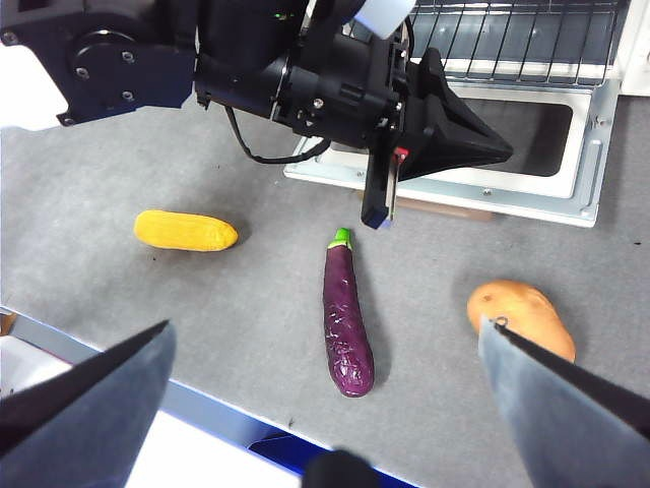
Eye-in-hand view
Query: Suppose the yellow corn cob gets bumped leftward in the photo. Does that move it toward the centre?
Result: no
Query: If the yellow corn cob were moved to the other side of the dark-purple eggplant, which way would it travel in the picture, left or right?
Result: right
Query: Hauling the dark-purple eggplant over to the brown potato, which side of the dark-purple eggplant is the trailing side, left or right?
Result: left
Query: If the gripper slid straight sideways into the brown potato, which side of the brown potato, as the camera sees it, would take the hit, right or left?
Result: left
Query: Measuring in pixels up from the bottom edge of the photo, is the dark-purple eggplant at a greater height than the yellow corn cob?
Result: no
